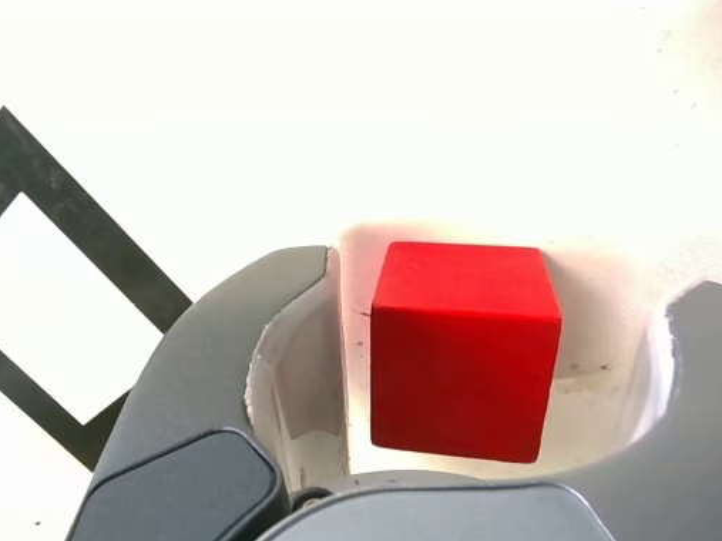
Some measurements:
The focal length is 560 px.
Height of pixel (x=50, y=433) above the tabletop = 0.000 m
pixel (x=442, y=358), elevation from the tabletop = 0.042 m
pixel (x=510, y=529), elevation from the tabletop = 0.105 m
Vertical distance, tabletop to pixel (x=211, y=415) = 0.091 m
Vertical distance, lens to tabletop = 0.147 m
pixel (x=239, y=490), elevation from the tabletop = 0.102 m
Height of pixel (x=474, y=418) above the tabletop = 0.043 m
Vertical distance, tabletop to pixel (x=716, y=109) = 0.000 m
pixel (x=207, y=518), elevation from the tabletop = 0.106 m
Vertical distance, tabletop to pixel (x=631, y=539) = 0.105 m
